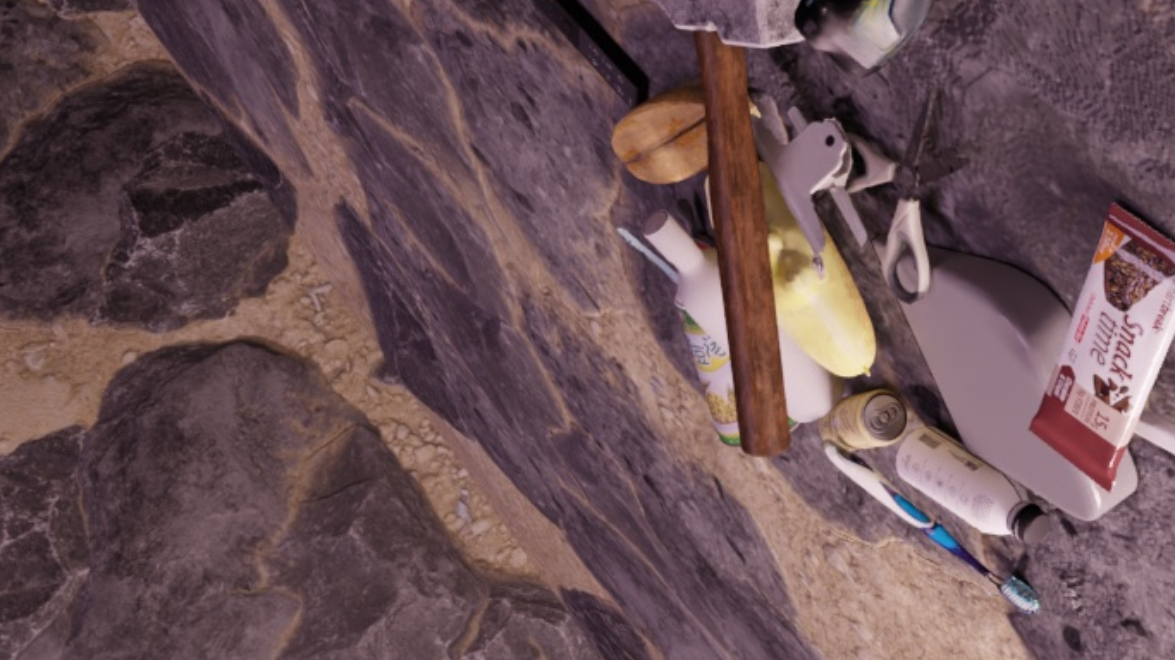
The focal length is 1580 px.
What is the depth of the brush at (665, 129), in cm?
106.8
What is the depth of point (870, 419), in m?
1.09
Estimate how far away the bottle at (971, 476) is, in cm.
101.9
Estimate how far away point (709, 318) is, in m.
1.05
